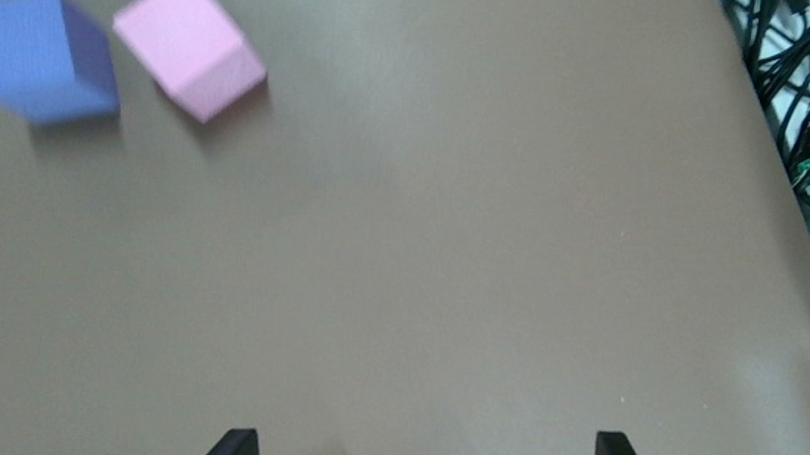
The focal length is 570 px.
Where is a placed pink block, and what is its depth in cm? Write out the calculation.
Pixel: (178, 28)
Edge pixels: (153, 76), (227, 15)
Span in the image = sqrt((227 - 153)**2 + (76 - 15)**2) = 96 px
Physical span ~ 6.2 cm
Depth = focal length * physical span / span in the image = 570 * 6.2 / 96 = 36.8 cm
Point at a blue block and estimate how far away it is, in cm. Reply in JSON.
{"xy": [50, 72], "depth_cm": 35.9}
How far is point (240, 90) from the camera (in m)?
0.424
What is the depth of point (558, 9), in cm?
46.0
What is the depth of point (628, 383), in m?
0.451
